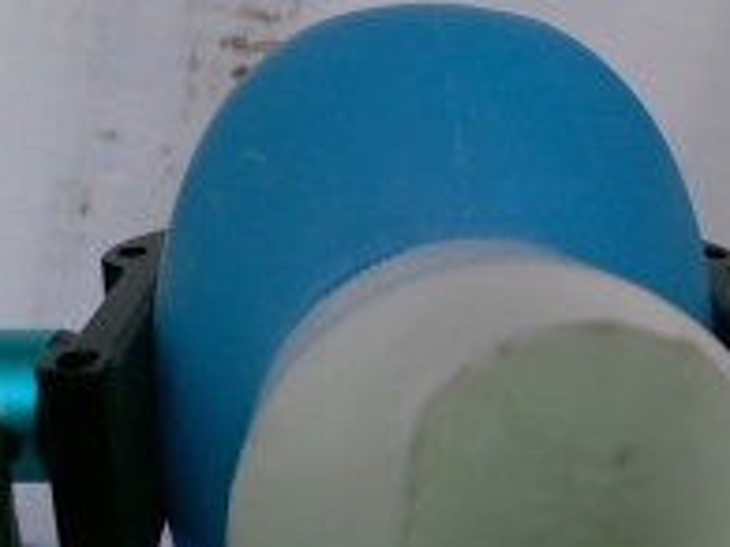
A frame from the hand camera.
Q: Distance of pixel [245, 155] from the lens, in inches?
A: 3.4 in
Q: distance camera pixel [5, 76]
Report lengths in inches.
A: 12.7 in
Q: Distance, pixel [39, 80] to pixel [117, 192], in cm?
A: 5.4 cm
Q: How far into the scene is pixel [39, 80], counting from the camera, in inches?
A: 12.7 in
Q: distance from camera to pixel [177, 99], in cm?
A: 32.7 cm
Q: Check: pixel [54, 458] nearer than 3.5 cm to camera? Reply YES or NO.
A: NO
